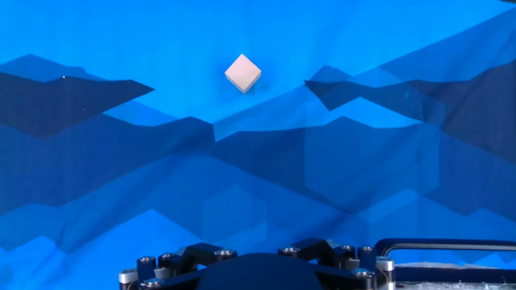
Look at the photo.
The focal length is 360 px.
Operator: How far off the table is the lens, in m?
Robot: About 0.446 metres.
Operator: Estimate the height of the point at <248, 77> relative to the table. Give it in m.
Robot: About 0.027 metres.
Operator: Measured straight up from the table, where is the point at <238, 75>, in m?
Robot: About 0.027 metres.
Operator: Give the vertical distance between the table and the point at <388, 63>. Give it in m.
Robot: About 0.000 metres.
